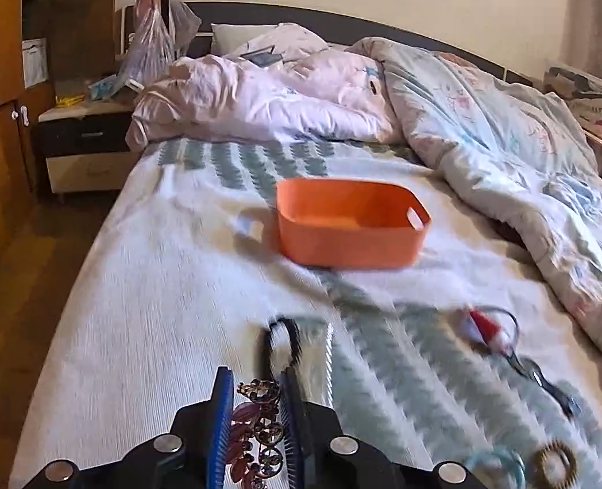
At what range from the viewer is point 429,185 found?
780mm

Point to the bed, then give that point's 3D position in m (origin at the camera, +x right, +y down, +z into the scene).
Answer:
[146, 283], at (-0.173, 0.041, 0.373)

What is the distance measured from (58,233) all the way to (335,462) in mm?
1436

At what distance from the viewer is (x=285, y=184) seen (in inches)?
20.22

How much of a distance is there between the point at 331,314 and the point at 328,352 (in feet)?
0.27

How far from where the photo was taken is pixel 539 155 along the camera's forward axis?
1.14 metres

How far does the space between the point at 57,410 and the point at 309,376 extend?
227 millimetres

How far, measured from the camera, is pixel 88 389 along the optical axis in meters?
0.25

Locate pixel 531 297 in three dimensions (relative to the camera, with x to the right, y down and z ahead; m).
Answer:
(0.349, 0.066, 0.447)

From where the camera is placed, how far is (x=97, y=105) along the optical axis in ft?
3.93

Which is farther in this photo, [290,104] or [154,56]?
[154,56]

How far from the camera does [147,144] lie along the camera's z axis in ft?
2.84

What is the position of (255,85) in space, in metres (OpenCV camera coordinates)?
(-0.100, -0.392, 0.806)

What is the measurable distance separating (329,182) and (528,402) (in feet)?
1.30

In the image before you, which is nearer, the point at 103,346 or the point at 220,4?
the point at 103,346

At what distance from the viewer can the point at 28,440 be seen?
0.663ft

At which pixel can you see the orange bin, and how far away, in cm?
(350, 229), 41.2 cm

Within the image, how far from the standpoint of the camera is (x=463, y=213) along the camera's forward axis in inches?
26.85

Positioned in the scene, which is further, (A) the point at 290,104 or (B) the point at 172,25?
(B) the point at 172,25
